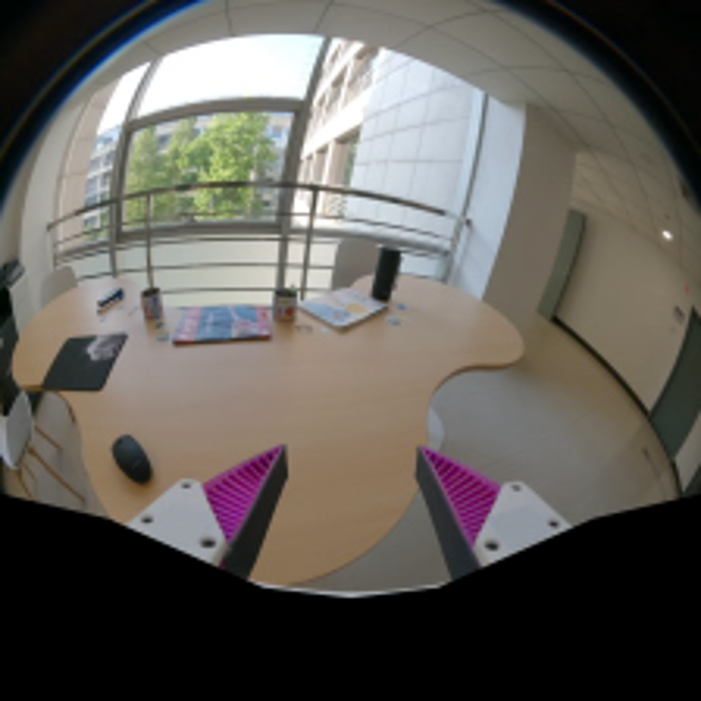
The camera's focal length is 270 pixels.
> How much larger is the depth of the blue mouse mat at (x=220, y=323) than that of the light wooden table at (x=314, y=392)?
14.4 cm
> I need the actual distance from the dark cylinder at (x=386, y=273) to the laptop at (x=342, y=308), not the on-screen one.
23.9 cm
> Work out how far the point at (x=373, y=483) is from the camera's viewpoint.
41.4 cm
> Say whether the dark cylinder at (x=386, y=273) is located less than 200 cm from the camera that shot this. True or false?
true
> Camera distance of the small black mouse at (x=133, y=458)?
30.2 cm
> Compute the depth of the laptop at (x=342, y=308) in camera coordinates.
91.5 cm
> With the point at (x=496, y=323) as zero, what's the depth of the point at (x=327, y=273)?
104.7 cm
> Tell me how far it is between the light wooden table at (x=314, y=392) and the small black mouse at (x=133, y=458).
39.4 cm
